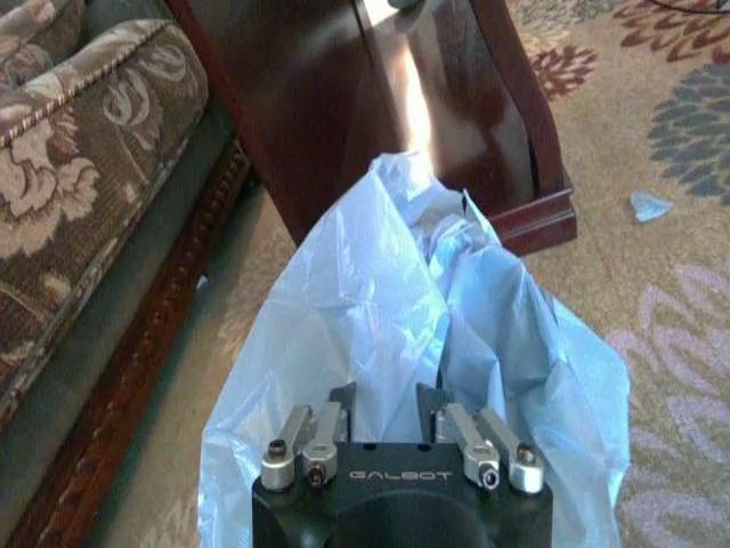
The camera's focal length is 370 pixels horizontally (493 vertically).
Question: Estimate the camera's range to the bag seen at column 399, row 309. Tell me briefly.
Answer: Close to 22.1 centimeters.

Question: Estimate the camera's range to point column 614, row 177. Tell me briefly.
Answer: Close to 62.2 centimeters.

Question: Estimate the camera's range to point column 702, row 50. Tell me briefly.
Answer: Close to 71.7 centimeters.

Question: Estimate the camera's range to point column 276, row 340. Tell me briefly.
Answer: Close to 23.8 centimeters.

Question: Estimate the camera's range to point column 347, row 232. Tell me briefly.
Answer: Close to 25.1 centimeters.

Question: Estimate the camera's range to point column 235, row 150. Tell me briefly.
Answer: Close to 109.0 centimeters.

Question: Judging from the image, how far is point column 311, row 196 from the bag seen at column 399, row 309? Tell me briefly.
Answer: Close to 44.9 centimeters.

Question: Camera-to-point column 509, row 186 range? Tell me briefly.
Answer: 58.4 centimeters from the camera.

